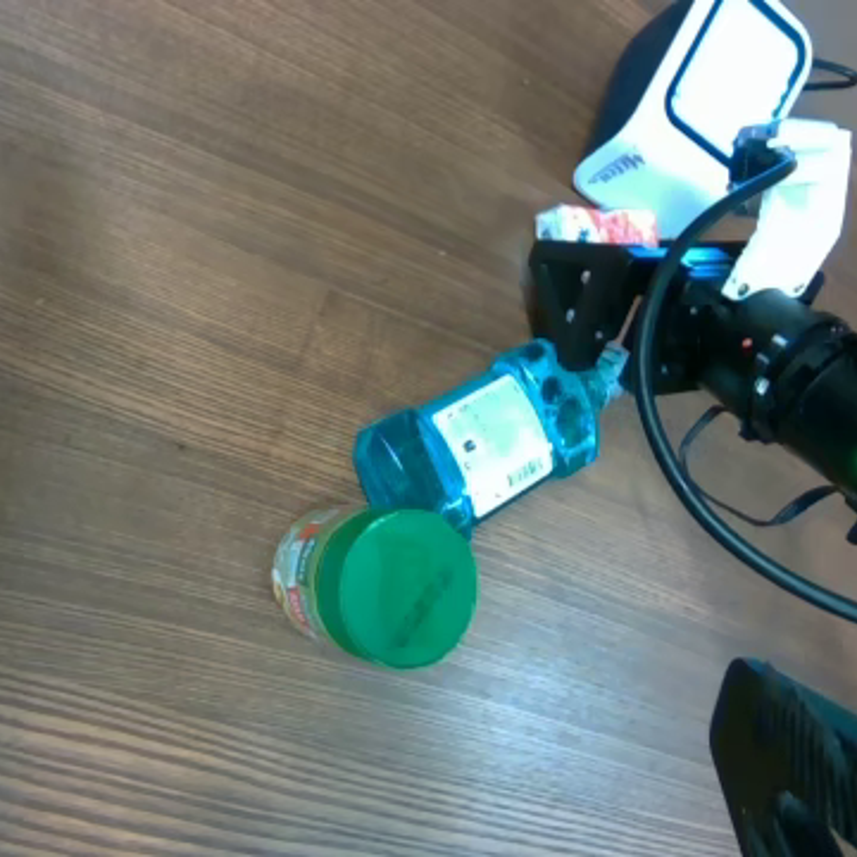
Report fingertip-to-blue mouthwash bottle @ 458,453 range. (Unit: mm) No need to be exact.
Answer:
302 mm
